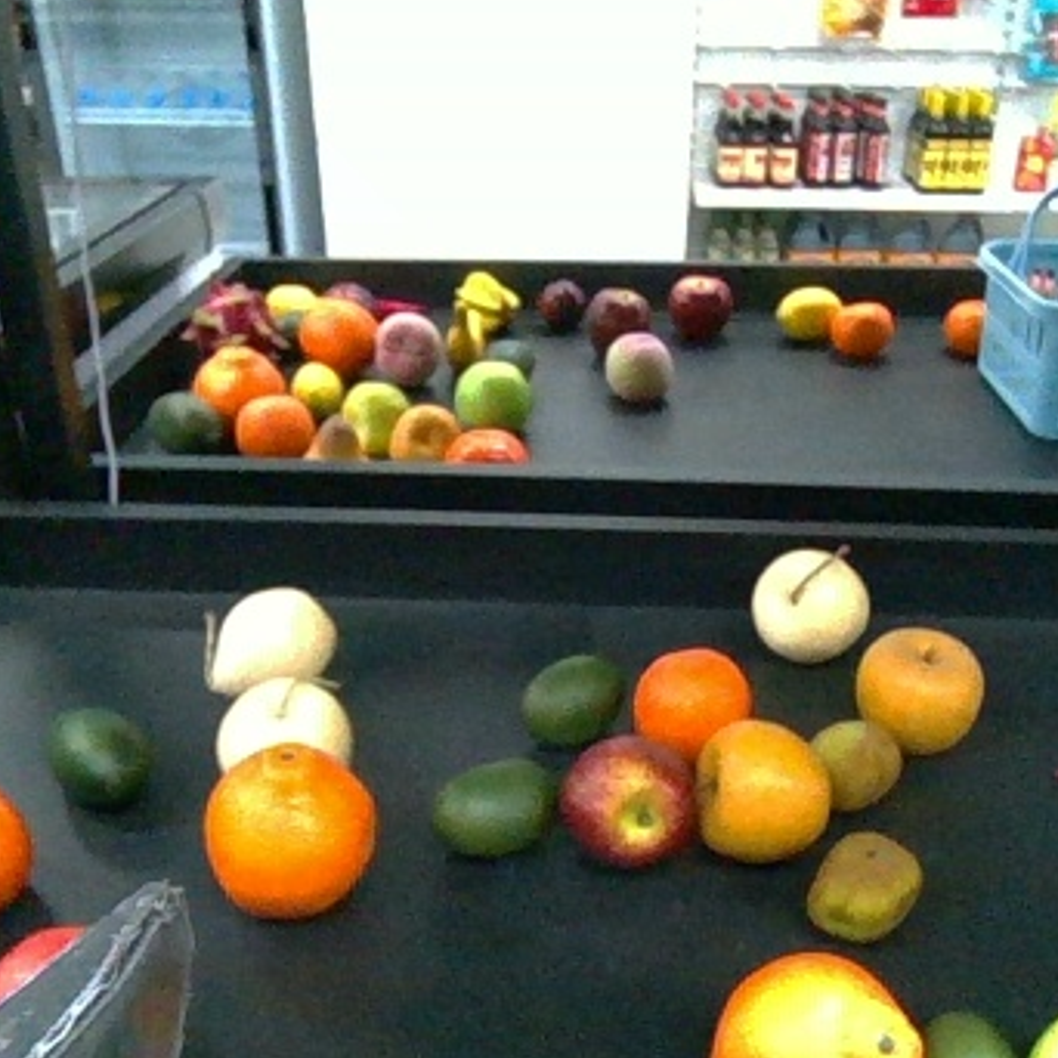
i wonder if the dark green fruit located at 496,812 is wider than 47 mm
yes
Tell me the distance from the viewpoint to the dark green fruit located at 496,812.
about 734 mm
